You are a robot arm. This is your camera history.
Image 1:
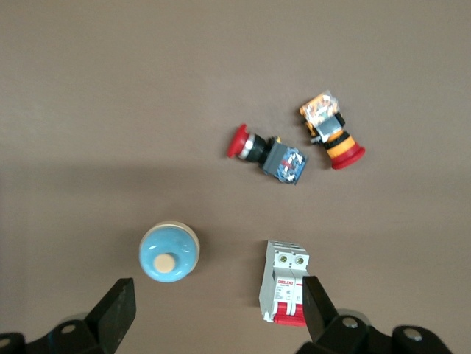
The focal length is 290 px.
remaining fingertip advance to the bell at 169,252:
12.0 centimeters
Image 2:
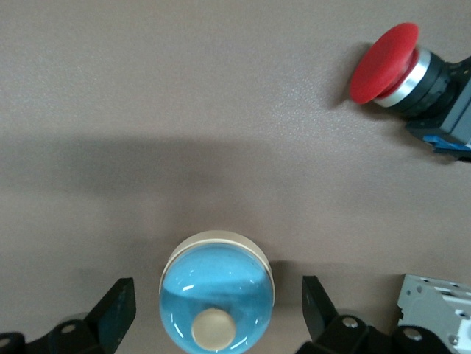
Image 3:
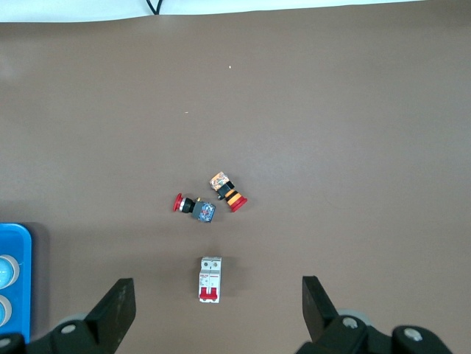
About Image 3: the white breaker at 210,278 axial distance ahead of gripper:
32.2 centimeters
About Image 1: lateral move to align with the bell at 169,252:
Left by 5.6 centimeters
